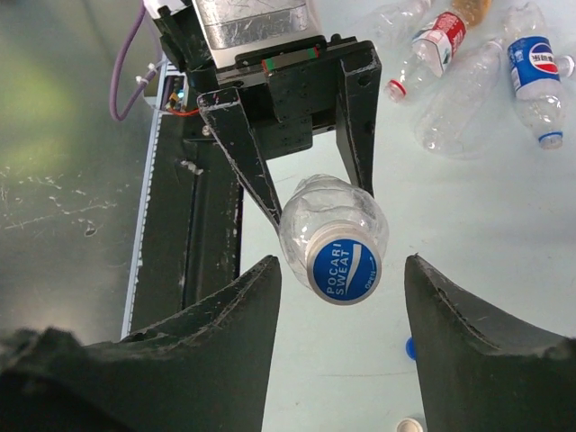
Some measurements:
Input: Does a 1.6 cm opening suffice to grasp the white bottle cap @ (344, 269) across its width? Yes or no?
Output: no
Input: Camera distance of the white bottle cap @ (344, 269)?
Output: I'd estimate 14.8 cm.
